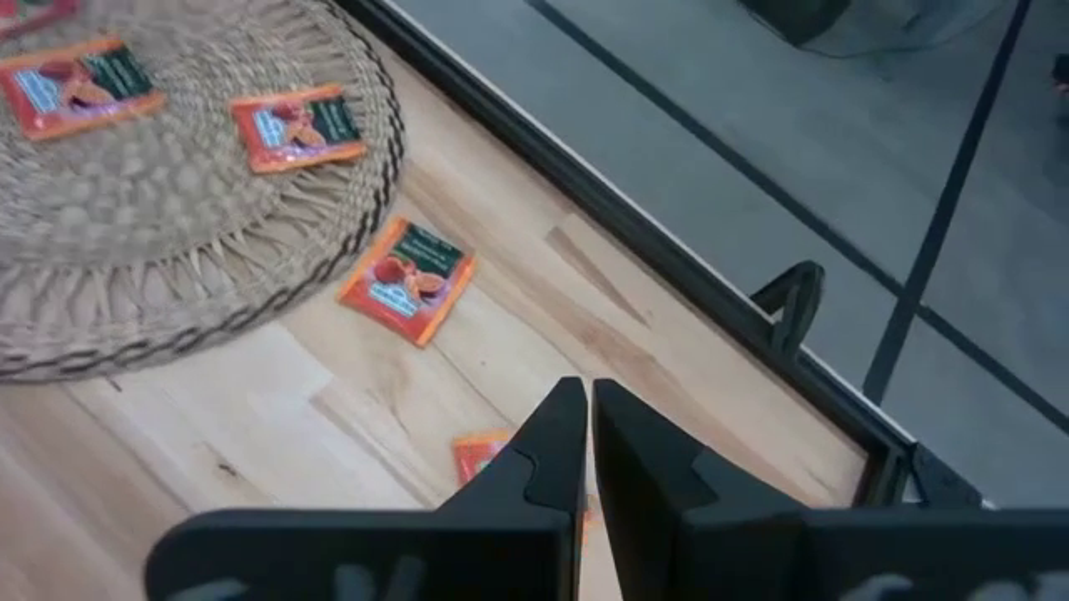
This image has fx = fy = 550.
is the orange sachet @ (79, 85) down or up from the red tea sachet @ (413, 272) in the photo? select one
a) down
b) up
-> b
Given a 10 centimetres finger opening, is the red tea sachet @ (413, 272) narrow enough?
a) Yes
b) No
-> a
I need the red tea sachet @ (413, 272) at the orange sachet @ (79, 85). Do I move it left or right in the picture?
a) left
b) right
-> a
